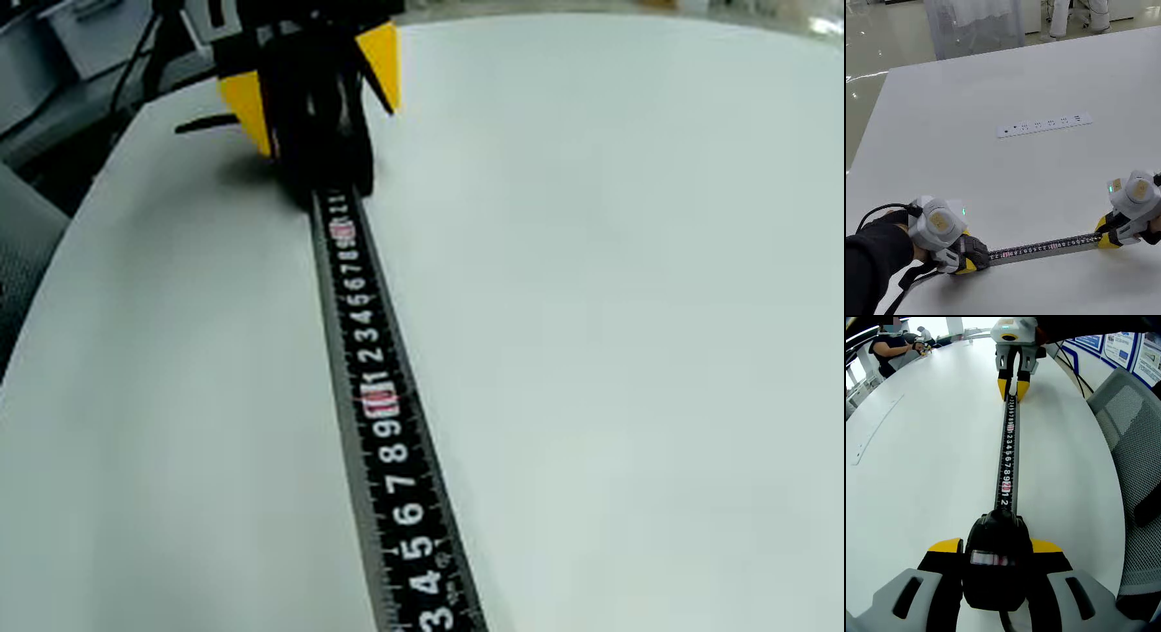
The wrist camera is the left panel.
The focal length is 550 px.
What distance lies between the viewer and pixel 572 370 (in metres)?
0.18

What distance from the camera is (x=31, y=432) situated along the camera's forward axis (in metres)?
0.20

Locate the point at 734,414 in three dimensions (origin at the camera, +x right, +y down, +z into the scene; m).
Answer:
(0.106, 0.030, 0.160)

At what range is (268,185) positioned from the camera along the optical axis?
0.999 feet

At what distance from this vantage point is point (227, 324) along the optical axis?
0.727 feet

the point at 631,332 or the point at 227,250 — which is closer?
the point at 631,332

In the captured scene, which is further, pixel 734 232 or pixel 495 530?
pixel 734 232

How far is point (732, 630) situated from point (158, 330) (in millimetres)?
248

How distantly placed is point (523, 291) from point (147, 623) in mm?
179

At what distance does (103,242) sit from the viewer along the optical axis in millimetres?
303

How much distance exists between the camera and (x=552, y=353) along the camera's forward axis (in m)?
0.19

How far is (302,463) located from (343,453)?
0.01 metres

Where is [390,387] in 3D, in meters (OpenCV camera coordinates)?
(-0.010, 0.023, 0.175)

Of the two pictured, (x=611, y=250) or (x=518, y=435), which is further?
(x=611, y=250)

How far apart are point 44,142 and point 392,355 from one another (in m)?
1.19

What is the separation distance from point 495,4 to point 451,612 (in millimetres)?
4112

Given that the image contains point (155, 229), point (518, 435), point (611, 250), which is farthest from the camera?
point (155, 229)

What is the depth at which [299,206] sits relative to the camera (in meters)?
0.28

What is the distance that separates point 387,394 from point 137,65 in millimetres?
1178

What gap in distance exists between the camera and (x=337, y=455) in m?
0.17

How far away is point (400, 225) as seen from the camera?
25.4cm

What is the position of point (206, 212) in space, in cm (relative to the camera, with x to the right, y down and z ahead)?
(-12.4, -6.5, 29.7)

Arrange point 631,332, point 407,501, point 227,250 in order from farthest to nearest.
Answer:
point 227,250
point 631,332
point 407,501
